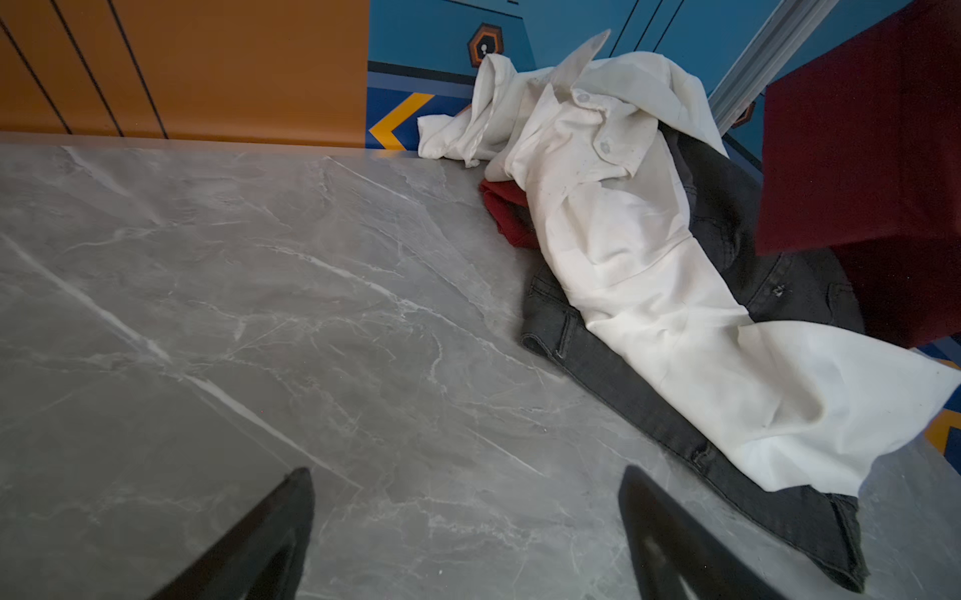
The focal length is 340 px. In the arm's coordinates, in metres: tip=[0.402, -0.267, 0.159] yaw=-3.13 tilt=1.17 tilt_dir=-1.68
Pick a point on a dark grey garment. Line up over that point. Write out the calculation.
Dark grey garment: pixel (789, 286)
Going straight down, the gripper lands at: (399, 543)
Offset right in the image: about 0.308 m
Offset up in the image: about 0.172 m
Image right, in the arm's axes = (cos(yaw), sin(yaw)) = (cos(-3.13), sin(-3.13)) = (-1.000, -0.012)
Image up, in the arm's axes = (-sin(yaw), cos(yaw)) = (0.012, -1.000)
Move = offset right * image right + offset up * image up = 0.308 * (-1.000, -0.012) + 0.172 * (0.012, -1.000) = (-0.306, -0.176) m
New position = tip + move = (0.402, -0.267) + (-0.306, -0.176) = (0.096, -0.443) m
Distance to move = sqrt((-0.306)^2 + (-0.176)^2) = 0.353 m
Lined up before the move (within 0.02 m)? 0.353 >= 0.02, so no
